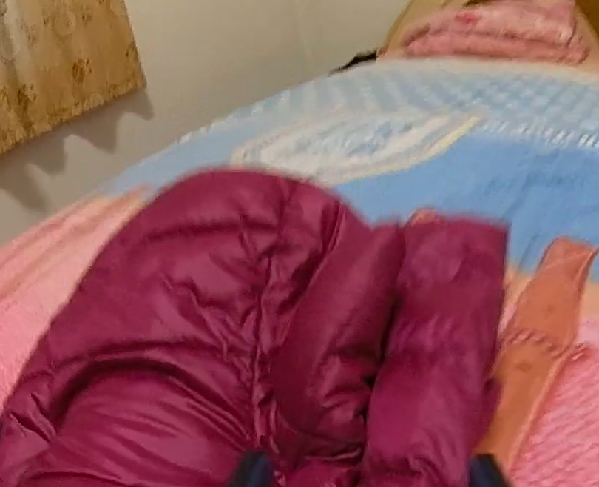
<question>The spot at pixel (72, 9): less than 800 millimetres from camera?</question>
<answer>No.</answer>
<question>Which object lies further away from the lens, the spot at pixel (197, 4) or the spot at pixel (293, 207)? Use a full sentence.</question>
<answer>Out of the spot at pixel (197, 4) and the spot at pixel (293, 207), the one further from the camera is the spot at pixel (197, 4).</answer>
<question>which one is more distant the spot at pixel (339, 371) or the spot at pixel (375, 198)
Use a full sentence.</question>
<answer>Of the spot at pixel (339, 371) and the spot at pixel (375, 198), the one with the larger depth is the spot at pixel (375, 198).</answer>
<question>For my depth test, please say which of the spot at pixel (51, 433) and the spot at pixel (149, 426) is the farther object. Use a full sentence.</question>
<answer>In this photo, of the spot at pixel (51, 433) and the spot at pixel (149, 426), the more distant one is the spot at pixel (51, 433).</answer>
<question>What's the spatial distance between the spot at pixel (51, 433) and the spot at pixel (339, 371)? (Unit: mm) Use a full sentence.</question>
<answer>Taking depth into account, the spot at pixel (51, 433) and the spot at pixel (339, 371) are 137 millimetres apart.</answer>
